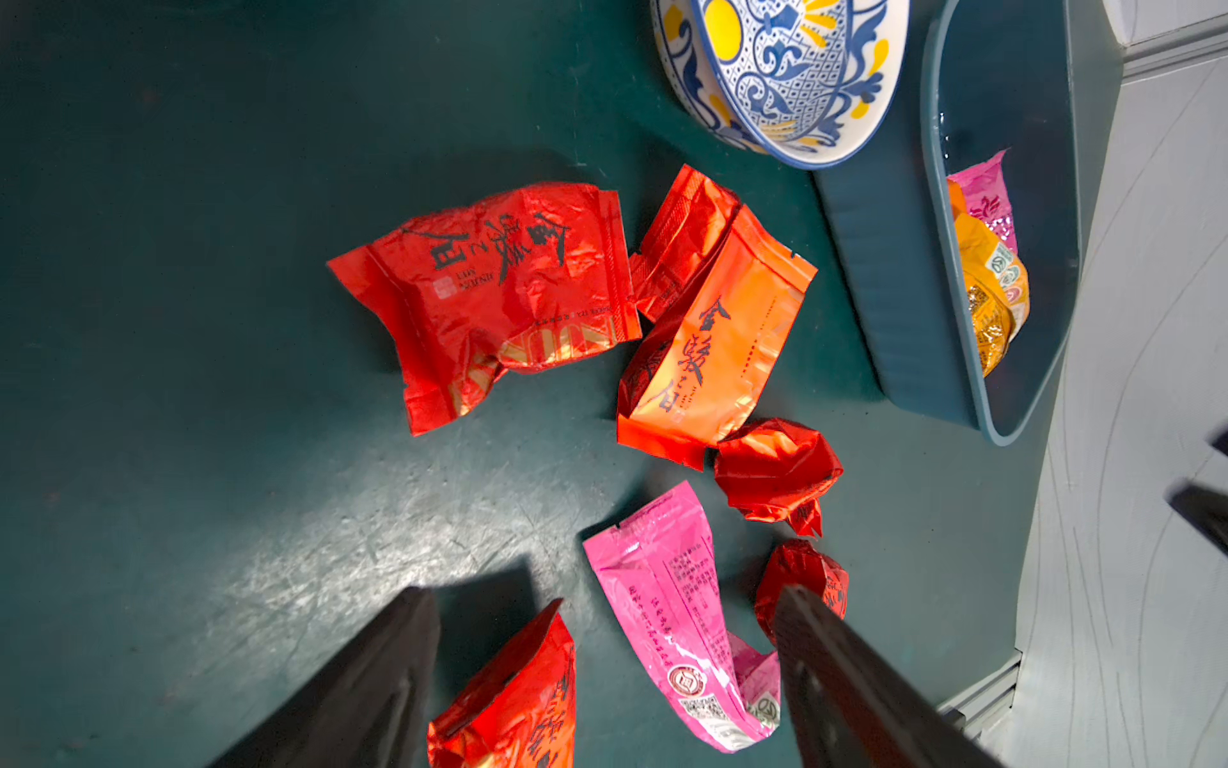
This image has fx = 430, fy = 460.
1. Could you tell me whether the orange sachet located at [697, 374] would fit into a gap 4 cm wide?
no
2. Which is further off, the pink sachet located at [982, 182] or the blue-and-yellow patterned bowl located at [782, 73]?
the pink sachet
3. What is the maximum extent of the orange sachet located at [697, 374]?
9.9 cm
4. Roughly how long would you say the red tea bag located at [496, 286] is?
8.2 cm
